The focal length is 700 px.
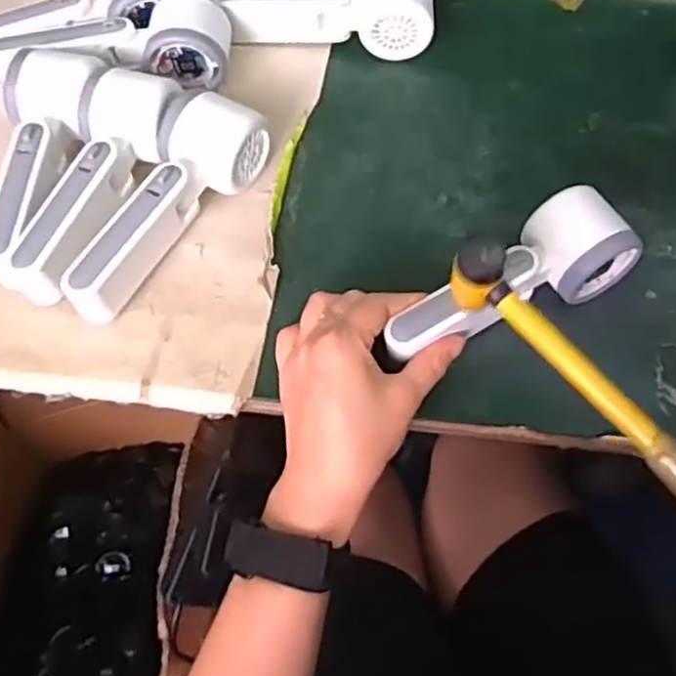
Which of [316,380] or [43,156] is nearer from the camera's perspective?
[316,380]

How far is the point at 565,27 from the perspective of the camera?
0.55 m

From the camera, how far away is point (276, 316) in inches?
17.39

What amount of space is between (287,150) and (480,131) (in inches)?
5.73

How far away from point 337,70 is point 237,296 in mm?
215

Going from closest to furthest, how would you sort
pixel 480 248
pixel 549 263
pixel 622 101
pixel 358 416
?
pixel 480 248 → pixel 358 416 → pixel 549 263 → pixel 622 101

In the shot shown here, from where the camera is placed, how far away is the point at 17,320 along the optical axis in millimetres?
451

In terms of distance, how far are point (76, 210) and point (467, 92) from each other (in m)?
0.30

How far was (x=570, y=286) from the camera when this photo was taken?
414 mm

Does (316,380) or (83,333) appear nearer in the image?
(316,380)

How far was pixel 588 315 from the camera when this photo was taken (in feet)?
1.42

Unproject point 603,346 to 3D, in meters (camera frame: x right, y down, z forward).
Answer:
(0.167, 0.004, 0.429)

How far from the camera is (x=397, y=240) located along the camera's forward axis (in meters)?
0.46

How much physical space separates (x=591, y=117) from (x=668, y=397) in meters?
0.23

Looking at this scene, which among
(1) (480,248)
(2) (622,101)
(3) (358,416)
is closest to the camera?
(1) (480,248)

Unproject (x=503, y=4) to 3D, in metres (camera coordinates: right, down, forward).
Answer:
(0.144, -0.289, 0.565)

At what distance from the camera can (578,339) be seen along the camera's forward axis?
0.43 meters

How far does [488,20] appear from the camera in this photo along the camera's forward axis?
0.56 meters

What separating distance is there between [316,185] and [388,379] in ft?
0.58

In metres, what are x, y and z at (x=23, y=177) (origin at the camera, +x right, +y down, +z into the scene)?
(-0.193, -0.103, 0.448)

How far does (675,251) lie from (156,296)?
34.4 cm

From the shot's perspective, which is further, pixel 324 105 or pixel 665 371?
pixel 324 105

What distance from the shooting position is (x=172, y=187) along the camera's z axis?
17.07 inches
